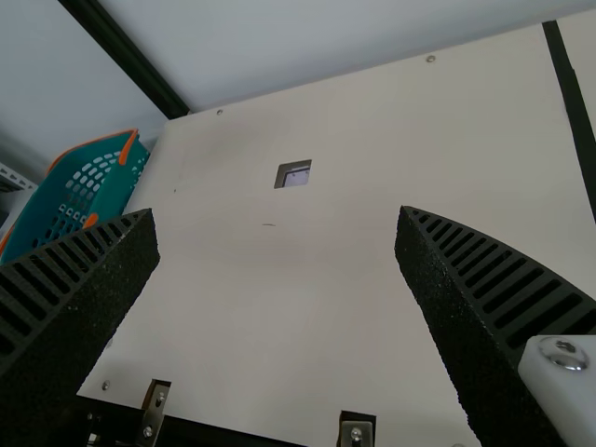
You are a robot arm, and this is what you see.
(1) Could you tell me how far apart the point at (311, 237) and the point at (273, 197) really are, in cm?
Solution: I'd say 11.1 centimetres.
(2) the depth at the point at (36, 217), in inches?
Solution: I'd estimate 32.8 inches.
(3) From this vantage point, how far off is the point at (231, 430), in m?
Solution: The depth is 0.431 metres.
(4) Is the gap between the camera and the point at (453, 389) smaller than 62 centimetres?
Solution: yes
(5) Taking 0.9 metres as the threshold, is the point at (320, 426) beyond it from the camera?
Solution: no
